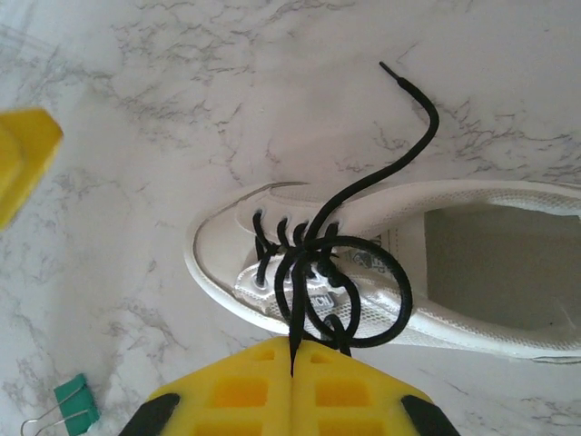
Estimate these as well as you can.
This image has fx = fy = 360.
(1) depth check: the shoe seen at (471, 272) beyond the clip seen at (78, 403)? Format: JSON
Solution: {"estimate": false}
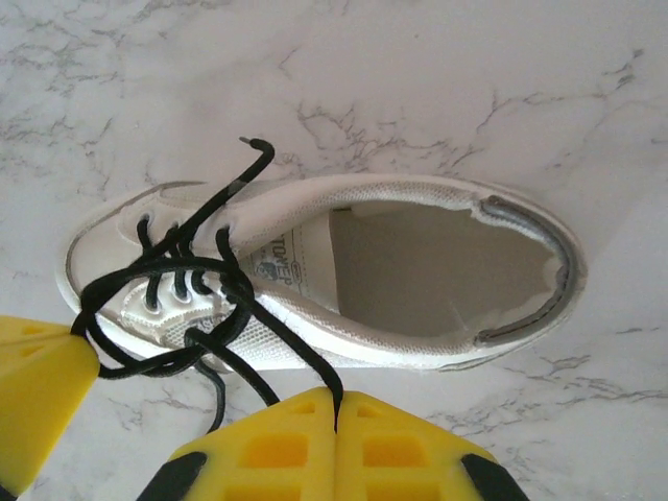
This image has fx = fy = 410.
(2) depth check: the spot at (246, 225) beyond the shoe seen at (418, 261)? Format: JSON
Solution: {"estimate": false}
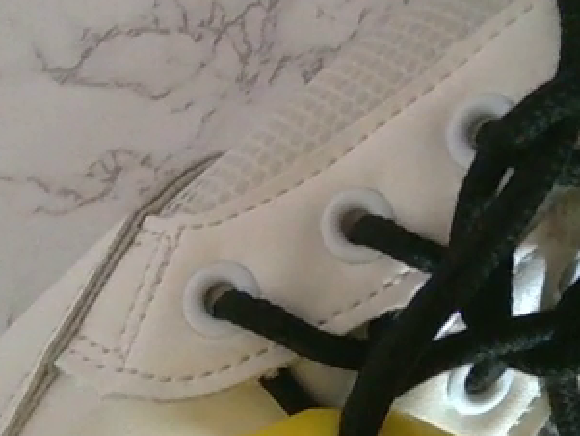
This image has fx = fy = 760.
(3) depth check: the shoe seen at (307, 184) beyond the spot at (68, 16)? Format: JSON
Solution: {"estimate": false}
